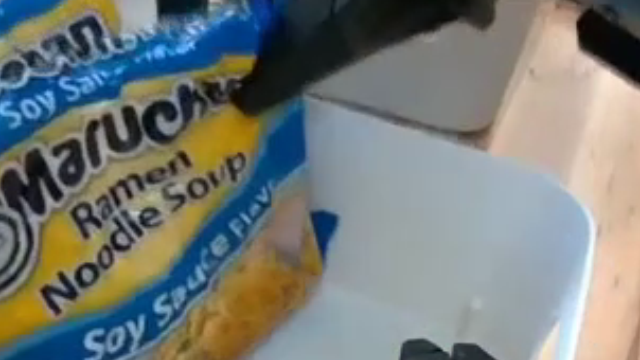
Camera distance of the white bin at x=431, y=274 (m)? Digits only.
0.240
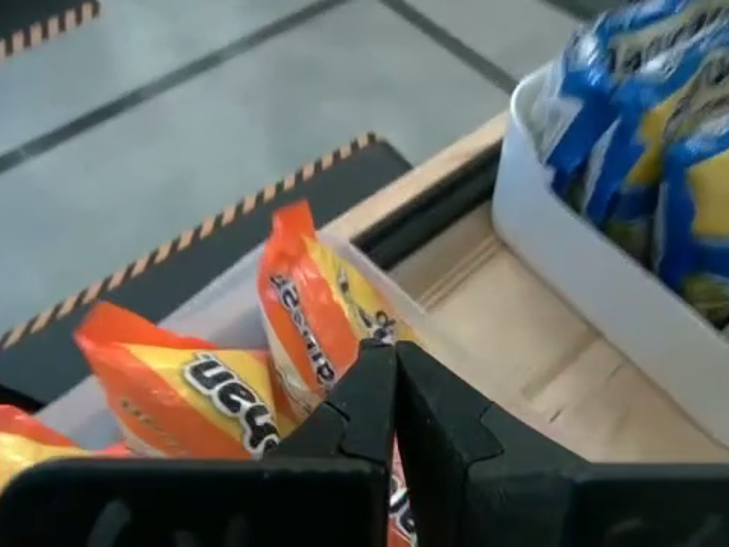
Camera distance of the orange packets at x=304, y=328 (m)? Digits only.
0.136
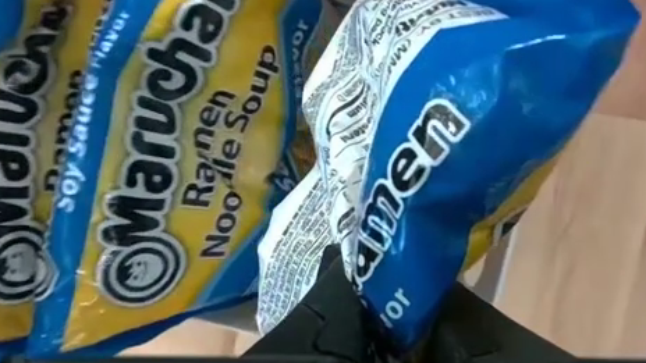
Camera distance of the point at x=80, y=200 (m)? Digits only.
0.109
